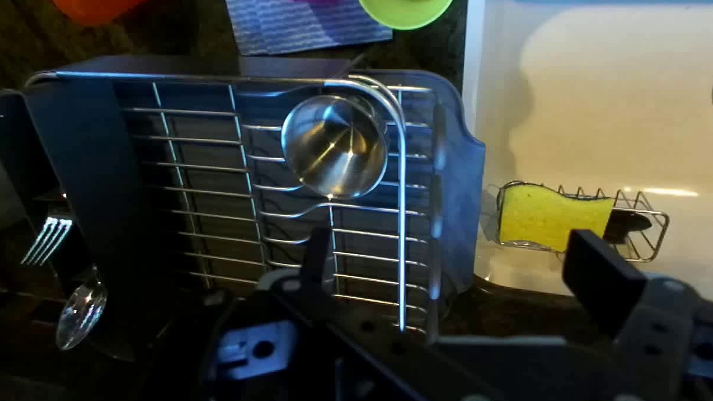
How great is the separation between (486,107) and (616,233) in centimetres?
23.0

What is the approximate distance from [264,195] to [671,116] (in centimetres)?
53.8

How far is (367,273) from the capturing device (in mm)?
499

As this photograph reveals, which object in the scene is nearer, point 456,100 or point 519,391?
point 519,391

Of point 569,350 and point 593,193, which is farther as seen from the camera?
point 593,193

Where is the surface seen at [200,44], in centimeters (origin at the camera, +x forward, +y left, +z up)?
(68.5, 24.5, 24.5)

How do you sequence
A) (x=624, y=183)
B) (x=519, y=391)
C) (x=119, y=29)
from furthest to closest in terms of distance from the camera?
(x=119, y=29)
(x=624, y=183)
(x=519, y=391)

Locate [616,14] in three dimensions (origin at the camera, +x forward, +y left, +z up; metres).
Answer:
(0.525, -0.321, 0.229)

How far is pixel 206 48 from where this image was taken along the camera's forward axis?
68.5cm

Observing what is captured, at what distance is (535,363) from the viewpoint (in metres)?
0.089

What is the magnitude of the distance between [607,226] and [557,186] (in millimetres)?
143

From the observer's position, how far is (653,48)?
0.532 meters

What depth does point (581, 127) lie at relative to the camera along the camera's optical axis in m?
0.598

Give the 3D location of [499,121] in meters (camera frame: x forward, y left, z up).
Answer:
(0.619, -0.207, 0.114)

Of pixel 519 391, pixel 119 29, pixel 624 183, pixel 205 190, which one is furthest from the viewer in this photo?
pixel 119 29

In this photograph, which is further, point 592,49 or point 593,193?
point 593,193

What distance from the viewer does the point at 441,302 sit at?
0.479 metres

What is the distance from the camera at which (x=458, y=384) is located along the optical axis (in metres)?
0.072

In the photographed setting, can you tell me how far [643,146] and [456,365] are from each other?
645 millimetres

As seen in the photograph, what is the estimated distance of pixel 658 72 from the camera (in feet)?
1.781

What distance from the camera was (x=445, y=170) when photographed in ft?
1.330

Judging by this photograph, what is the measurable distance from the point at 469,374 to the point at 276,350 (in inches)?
2.30

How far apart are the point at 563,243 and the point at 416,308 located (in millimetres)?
192
